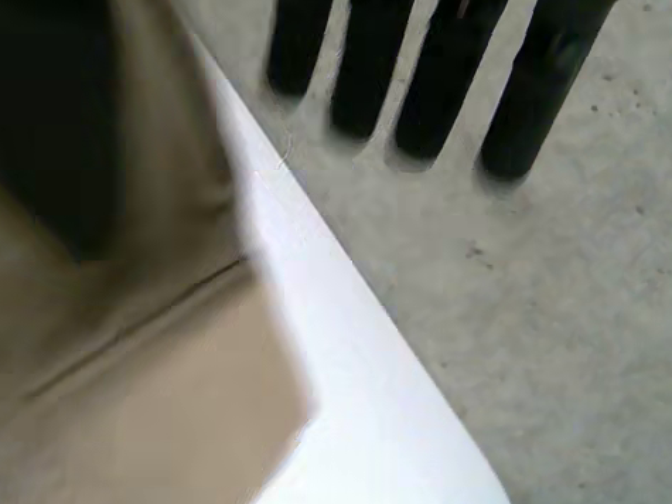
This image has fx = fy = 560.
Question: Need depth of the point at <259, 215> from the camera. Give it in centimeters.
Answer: 41.9 centimeters

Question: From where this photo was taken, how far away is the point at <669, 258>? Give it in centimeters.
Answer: 51.4 centimeters

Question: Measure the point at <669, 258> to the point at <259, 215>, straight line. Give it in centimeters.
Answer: 36.9 centimeters

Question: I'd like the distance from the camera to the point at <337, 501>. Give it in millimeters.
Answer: 287 millimeters

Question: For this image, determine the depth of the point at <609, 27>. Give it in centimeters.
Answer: 48.3 centimeters

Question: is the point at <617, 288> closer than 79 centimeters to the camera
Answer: yep

